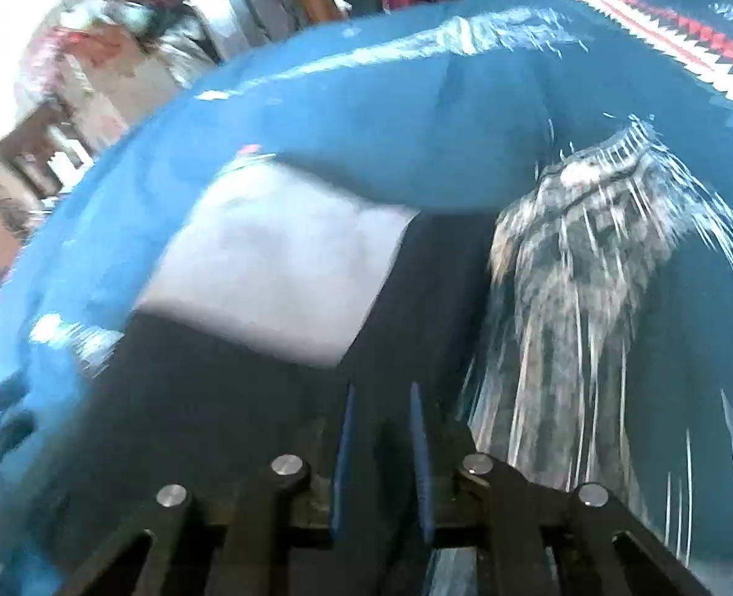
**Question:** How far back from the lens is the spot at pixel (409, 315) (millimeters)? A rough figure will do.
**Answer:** 182

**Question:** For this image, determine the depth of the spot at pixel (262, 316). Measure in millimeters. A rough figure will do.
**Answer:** 202

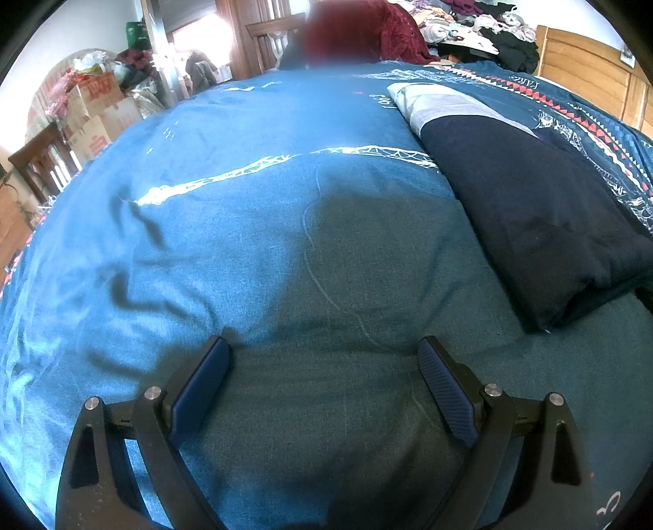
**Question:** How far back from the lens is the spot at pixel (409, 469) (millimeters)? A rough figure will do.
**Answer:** 68

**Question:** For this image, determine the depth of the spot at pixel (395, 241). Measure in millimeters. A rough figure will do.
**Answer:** 131

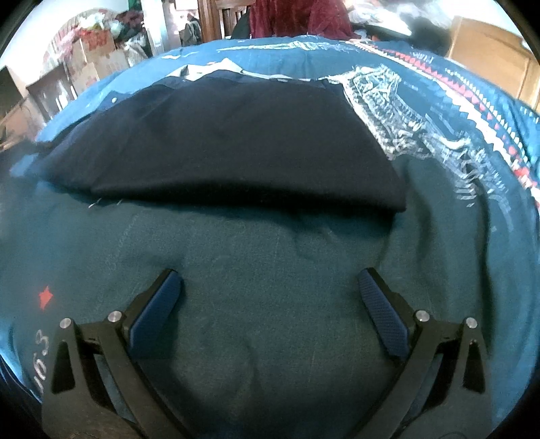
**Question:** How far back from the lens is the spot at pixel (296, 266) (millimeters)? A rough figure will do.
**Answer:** 100

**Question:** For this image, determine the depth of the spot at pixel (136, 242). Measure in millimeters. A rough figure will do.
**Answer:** 109

